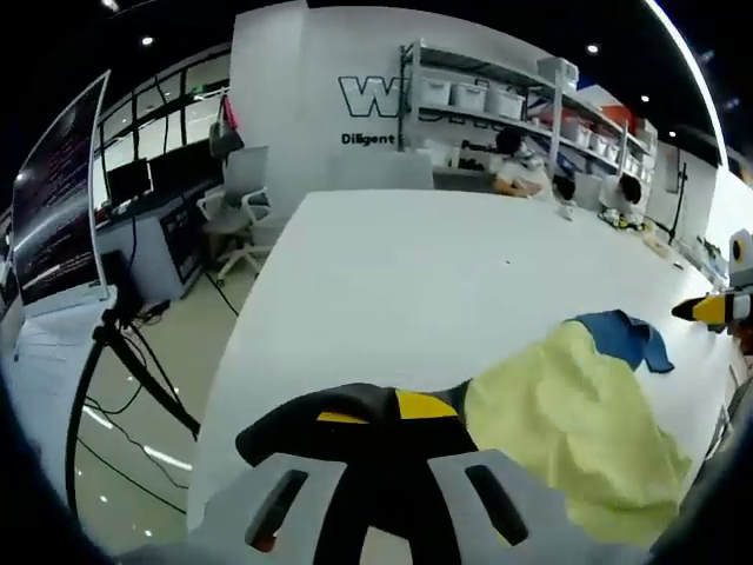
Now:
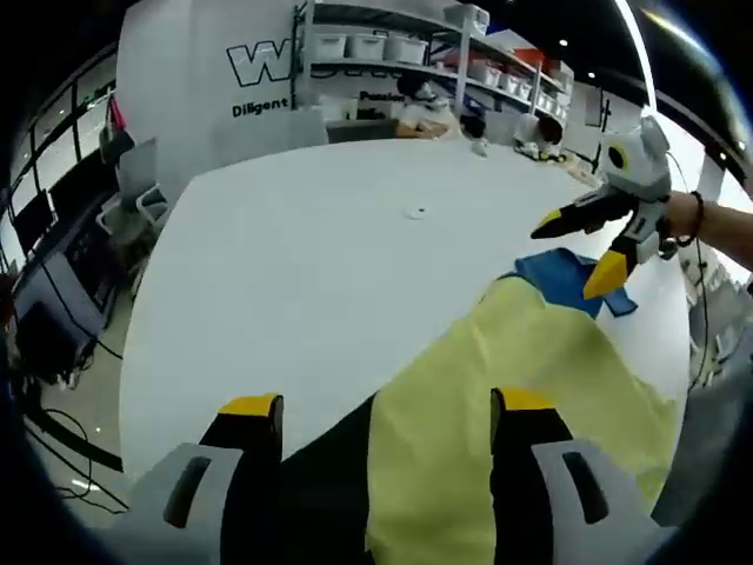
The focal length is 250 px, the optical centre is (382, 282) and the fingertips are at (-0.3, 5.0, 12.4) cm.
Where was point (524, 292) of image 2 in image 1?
[582, 336]
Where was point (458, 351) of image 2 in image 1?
[528, 366]
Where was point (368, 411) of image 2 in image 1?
[464, 392]
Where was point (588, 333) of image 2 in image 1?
[626, 382]
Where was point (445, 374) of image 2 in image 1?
[512, 380]
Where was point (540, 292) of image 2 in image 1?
[593, 340]
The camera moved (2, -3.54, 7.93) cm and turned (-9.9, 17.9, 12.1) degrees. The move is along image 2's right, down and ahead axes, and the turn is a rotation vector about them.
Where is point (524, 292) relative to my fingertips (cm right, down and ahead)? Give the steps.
Same point in image 1: (582, 336)
Lens distortion: too large to triangulate
Estimated depth: about 26.6 cm
Right of the camera: about 17.1 cm
Down from the camera: about 1.2 cm
From the fingertips = (right, down, depth) - fingertips = (17.1, 1.2, 26.6) - (-0.3, 5.0, 12.4) = (17.4, -3.8, 14.2) cm
Between the fingers? no
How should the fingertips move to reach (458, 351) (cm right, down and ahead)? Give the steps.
Same point in image 1: (528, 366)
Lens distortion: too large to triangulate
Estimated depth: about 20.7 cm
Right of the camera: about 6.7 cm
Down from the camera: about 6.1 cm
From the fingertips = (right, down, depth) - fingertips = (6.7, 6.1, 20.7) - (-0.3, 5.0, 12.4) = (7.0, 1.1, 8.3) cm
Between the fingers? no
